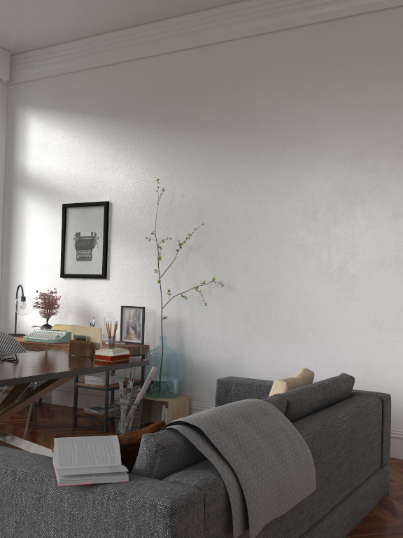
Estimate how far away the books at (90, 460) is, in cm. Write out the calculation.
Endpoints: (52, 462), (121, 458)
Real span: about 23.5 cm
Apparent span = sqrt((121 - 52)^2 + (462 - 458)^2) = 69 px
Focal length: about 620 px
Distance from the camera = focal length * real span / apparent span = 620 * 23.5 / 69 = 211.2 cm
